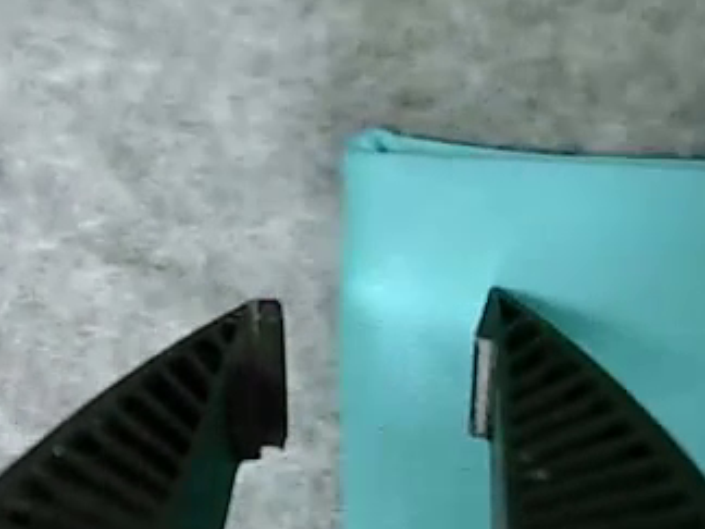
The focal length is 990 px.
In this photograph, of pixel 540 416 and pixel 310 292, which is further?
pixel 310 292

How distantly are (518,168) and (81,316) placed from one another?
68mm

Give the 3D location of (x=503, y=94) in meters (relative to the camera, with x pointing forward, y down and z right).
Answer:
(0.130, -0.022, 0.020)

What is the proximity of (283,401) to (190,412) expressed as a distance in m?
0.02

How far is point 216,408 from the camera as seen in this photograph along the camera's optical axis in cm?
11.0

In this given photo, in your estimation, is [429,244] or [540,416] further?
[429,244]

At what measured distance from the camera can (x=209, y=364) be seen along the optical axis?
11.7 cm

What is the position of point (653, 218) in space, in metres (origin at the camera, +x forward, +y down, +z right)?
(0.129, -0.006, 0.039)

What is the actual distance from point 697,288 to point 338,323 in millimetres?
50

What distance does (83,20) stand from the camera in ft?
0.41

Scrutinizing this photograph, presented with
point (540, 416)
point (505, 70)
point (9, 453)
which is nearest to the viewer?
point (540, 416)

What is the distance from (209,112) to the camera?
0.431ft

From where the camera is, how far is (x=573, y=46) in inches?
5.01

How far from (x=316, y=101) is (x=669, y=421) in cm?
6.5

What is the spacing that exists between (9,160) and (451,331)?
0.07 metres

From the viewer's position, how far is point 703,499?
9.4 cm

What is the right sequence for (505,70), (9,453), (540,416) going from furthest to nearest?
1. (9,453)
2. (505,70)
3. (540,416)

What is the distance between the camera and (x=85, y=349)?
15.1cm

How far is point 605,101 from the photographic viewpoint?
13.1 cm

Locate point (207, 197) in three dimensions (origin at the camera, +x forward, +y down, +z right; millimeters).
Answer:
(138, -9, -20)

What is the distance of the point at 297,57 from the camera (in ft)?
0.42

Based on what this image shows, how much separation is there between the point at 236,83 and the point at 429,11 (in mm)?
27
